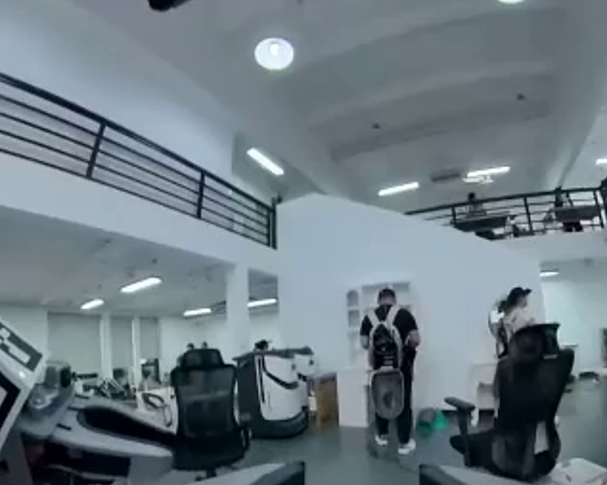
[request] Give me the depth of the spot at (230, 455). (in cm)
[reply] 153
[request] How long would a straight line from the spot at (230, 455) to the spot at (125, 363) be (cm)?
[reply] 783
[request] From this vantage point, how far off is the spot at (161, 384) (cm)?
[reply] 789
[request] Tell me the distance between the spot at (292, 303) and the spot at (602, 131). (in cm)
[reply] 821
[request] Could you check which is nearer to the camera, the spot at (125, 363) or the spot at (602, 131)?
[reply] spot at (602, 131)
